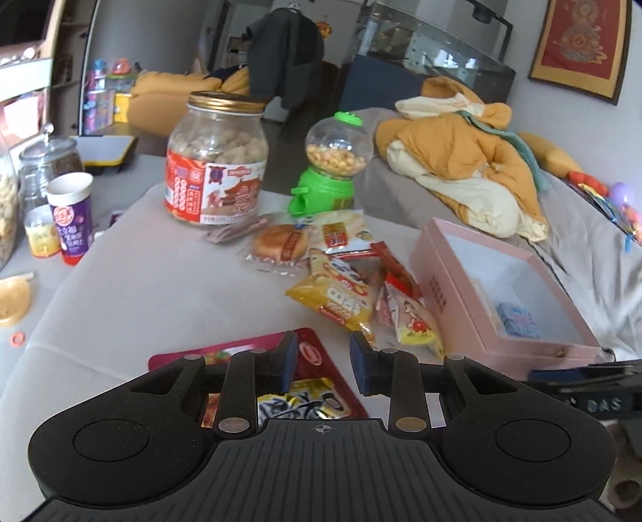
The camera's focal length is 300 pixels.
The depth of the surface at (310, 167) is 36 centimeters.
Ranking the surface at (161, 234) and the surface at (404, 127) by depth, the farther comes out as the surface at (404, 127).
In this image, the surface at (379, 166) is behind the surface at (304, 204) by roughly 76 centimeters.
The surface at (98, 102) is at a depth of 177 centimeters.
